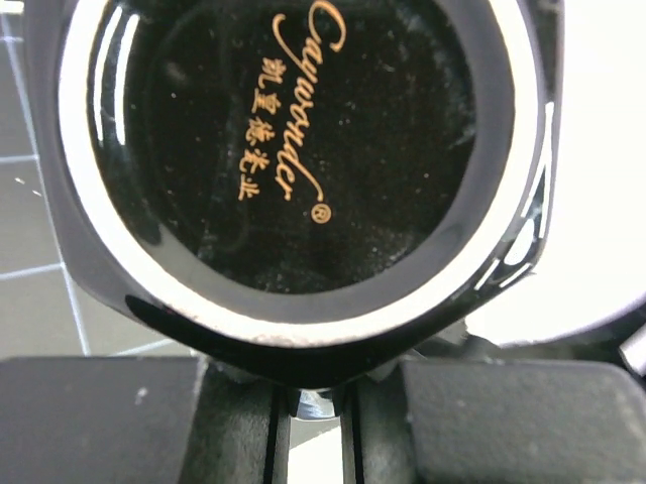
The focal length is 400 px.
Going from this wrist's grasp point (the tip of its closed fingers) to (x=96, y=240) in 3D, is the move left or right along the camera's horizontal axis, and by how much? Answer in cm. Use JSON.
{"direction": "left", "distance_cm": 3.4}

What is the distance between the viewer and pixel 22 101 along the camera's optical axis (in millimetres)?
375

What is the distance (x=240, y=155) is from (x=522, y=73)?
5.1 cm

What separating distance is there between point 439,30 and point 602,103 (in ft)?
2.231

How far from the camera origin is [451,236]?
0.070 meters

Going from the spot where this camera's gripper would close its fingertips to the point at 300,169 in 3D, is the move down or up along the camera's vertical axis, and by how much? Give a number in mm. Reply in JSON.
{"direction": "up", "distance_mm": 32}

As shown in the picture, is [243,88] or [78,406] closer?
[78,406]

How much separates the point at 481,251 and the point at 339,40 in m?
0.044

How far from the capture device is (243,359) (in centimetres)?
6.5

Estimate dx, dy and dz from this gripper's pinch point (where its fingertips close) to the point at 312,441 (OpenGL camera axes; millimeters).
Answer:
(-13, -253, -392)

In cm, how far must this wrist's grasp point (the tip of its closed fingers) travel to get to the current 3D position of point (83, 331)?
37.0

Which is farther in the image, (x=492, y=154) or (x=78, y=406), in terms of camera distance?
(x=492, y=154)

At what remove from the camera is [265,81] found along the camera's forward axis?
7.0 centimetres

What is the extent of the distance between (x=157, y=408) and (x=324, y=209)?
0.046m

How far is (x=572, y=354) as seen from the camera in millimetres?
297

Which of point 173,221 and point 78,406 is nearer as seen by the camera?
point 78,406

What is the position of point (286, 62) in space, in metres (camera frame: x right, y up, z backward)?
(-0.007, 0.032, -0.069)

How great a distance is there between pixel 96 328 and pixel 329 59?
44.1 centimetres

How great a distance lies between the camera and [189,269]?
6.8 cm

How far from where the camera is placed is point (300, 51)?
6.9 centimetres

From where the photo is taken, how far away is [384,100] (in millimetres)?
71

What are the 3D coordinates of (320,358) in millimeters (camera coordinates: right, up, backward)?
(-1, -19, -66)

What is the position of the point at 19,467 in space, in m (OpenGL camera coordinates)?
(-0.023, -0.017, -0.030)

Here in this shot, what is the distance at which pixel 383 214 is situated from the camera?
72 mm

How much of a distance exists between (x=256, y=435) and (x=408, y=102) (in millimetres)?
59
